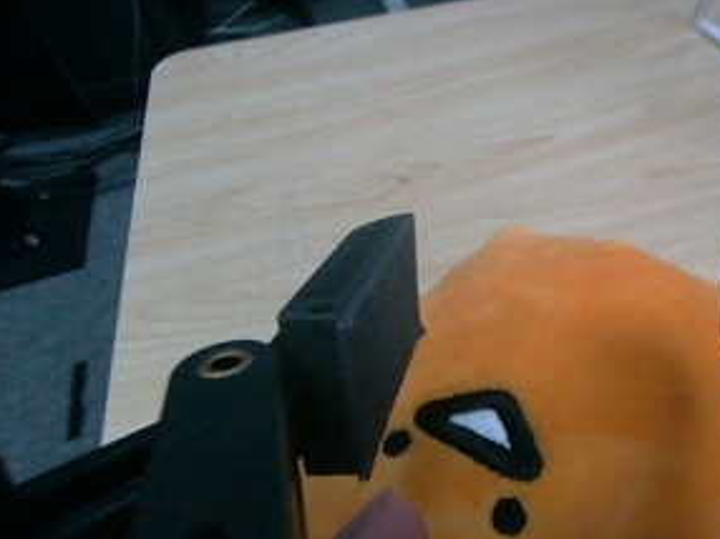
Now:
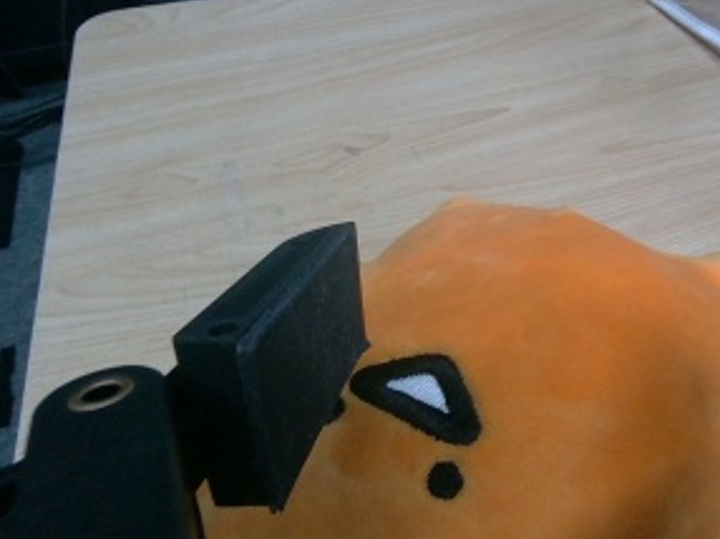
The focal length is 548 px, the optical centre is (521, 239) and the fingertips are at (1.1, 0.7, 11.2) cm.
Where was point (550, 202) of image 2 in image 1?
[598, 229]
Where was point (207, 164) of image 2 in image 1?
[269, 195]
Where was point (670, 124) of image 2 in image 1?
[718, 148]
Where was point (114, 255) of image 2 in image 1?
[184, 282]
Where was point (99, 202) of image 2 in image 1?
[171, 232]
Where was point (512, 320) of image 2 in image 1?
[570, 355]
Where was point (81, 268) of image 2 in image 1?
[156, 294]
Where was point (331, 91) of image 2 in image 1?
[383, 122]
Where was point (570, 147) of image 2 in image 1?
[616, 173]
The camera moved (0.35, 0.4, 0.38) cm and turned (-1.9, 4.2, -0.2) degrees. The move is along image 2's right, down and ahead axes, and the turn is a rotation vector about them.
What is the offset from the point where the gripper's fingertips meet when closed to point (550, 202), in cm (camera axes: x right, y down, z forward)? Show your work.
Same point in image 1: (598, 229)
Lens distortion: small
Without the rotation = (598, 229) rotated by (1.9, -4.2, 0.2) degrees = (558, 211)
Parallax in y = 211 - 202 = 9 px, too small to triangulate
Depth by eye ~ 27.5 cm
Right of the camera = (x - centre x) * depth / focal length = (550 - 521) * 27.5 / 548 = 1.5 cm
Down from the camera = (y - centre y) * depth / focal length = (202 - 239) * 27.5 / 548 = -1.9 cm
Offset = (right, down, depth) - fingertips = (1.5, -1.9, 27.5) - (1.1, 0.7, 11.2) = (0.4, -2.6, 16.3) cm
Would the fingertips close on that exact spot? no
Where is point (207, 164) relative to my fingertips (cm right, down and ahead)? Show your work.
Same point in image 1: (269, 195)
Lens distortion: small
Without the rotation = (269, 195) rotated by (1.9, -4.2, 0.2) degrees = (218, 174)
Parallax in x = 218 - 207 = 11 px
Pixels from centre = 218 - 521 = -303 px
Depth = (focal length * move right - pixels from centre * move ahead) / parallax = (548 * 0.35 - (-303) * 0.38) / 11 = (191.8 - (-115.14)) / 11 = 306.94 / 11 = 27.9 cm
Right of the camera = (x - centre x) * depth / focal length = (207 - 521) * 27.9 / 548 = -16.0 cm
Down from the camera = (y - centre y) * depth / focal length = (164 - 239) * 27.9 / 548 = -3.8 cm
Offset = (right, down, depth) - fingertips = (-16.0, -3.8, 27.9) - (1.1, 0.7, 11.2) = (-17.1, -4.5, 16.7) cm
Would the fingertips close on that exact spot? no
